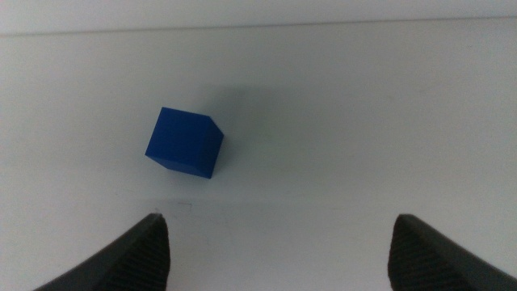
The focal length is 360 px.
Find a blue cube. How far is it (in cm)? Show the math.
Position in the image: (183, 146)
Endpoints: (154, 132), (218, 151)
Apparent size = √((218 − 154)² + (151 − 132)²) = 67 px
Physical size ≈ 6.6 cm
Distance from the camera = focal length × physical size ÷ apparent size = 360 × 6.6 ÷ 67 = 35.5 cm
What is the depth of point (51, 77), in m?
0.453
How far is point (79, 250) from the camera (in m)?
0.364
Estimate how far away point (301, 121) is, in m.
0.377
